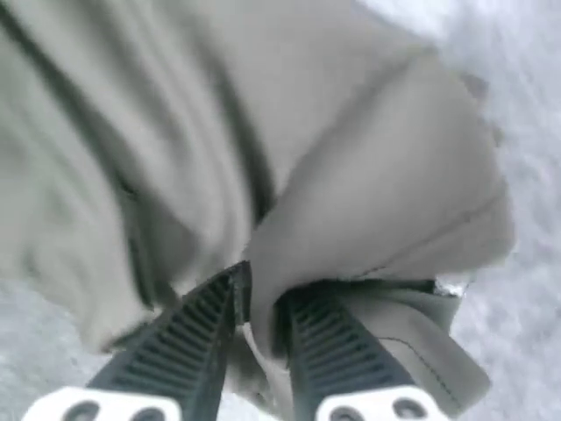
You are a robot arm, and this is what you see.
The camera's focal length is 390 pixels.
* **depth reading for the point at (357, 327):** 9.9 centimetres
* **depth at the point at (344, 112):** 12.7 centimetres
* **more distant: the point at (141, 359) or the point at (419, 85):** the point at (419, 85)
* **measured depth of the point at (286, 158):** 13.5 centimetres
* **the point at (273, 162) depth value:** 13.6 centimetres
